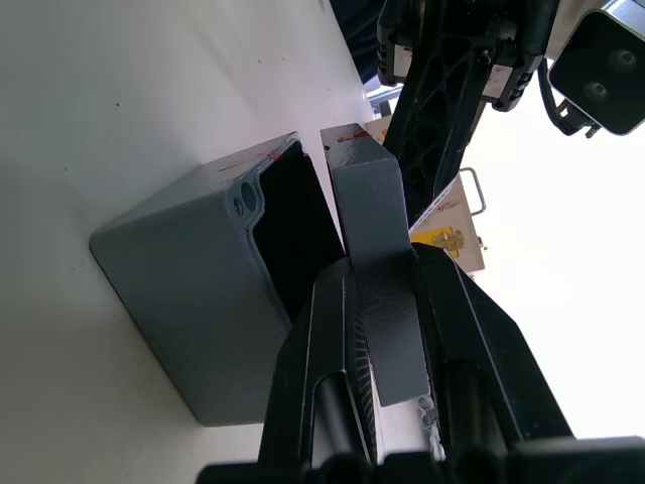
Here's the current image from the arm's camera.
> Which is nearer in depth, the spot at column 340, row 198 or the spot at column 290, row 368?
The spot at column 290, row 368 is closest.
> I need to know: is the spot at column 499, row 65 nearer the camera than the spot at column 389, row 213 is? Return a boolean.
False
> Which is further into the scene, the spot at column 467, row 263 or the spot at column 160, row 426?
The spot at column 467, row 263 is farther.
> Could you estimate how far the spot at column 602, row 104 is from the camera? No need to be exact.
Depth: 14 cm.
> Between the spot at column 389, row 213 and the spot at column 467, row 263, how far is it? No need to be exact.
54 cm
